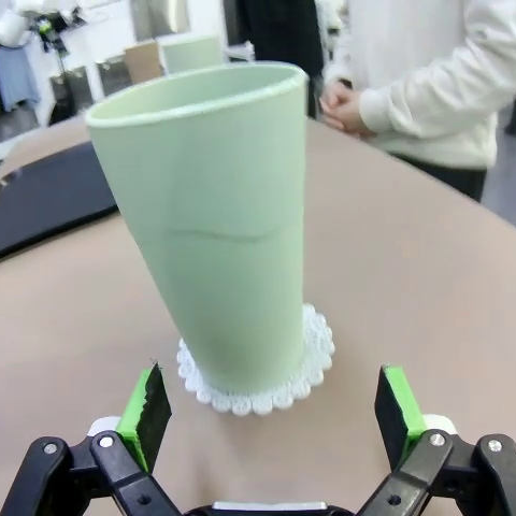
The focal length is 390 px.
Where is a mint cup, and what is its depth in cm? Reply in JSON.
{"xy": [202, 147], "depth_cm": 11.3}
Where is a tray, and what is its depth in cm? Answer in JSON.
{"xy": [56, 194], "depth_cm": 49.0}
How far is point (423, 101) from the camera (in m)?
0.509
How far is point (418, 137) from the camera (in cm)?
55.7
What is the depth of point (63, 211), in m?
0.437
